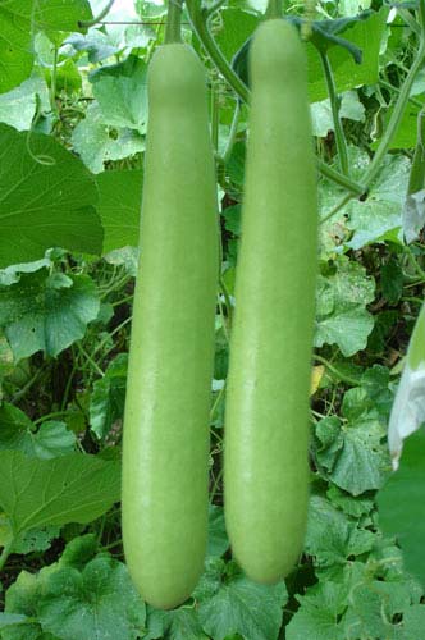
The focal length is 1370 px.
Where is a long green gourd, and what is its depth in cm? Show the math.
Position in the image: (173, 339)
Edge pixels: (161, 604), (181, 44)
Span in pixels = √((181 − 161)² + (604 − 44)²) = 560 px
Actual span ≈ 45.3 cm
Distance = focal length × actual span ÷ span in pixels = 1370 × 45.3 ÷ 560 = 110.8 cm
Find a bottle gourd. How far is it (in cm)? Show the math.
Position in the image: (274, 315)
Edge pixels: (263, 580), (282, 19)
Span in pixels = √((282 − 263)² + (580 − 19)²) = 561 px
Actual span ≈ 44.7 cm
Distance = focal length × actual span ÷ span in pixels = 1370 × 44.7 ÷ 561 = 109.2 cm
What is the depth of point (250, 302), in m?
1.09
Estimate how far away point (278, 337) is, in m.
1.09
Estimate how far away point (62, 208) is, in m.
1.65
